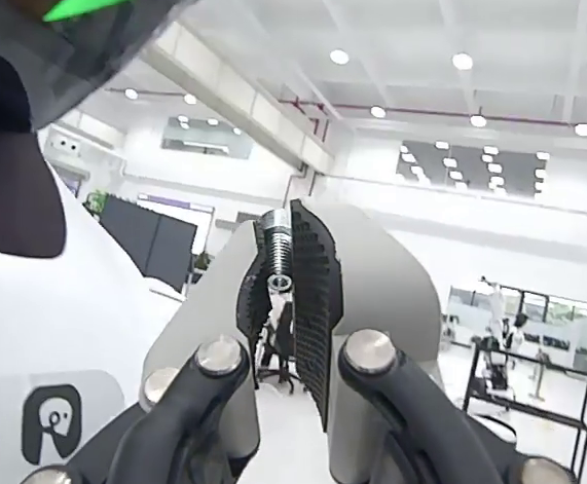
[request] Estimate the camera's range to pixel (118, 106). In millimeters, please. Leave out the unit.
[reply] 7163
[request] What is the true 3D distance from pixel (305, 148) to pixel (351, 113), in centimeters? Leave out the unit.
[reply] 104
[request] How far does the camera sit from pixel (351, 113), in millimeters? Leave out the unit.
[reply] 7708
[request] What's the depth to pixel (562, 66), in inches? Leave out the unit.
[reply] 241
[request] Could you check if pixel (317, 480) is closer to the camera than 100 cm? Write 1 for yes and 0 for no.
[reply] 0
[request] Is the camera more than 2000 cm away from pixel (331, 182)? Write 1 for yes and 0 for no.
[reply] 0
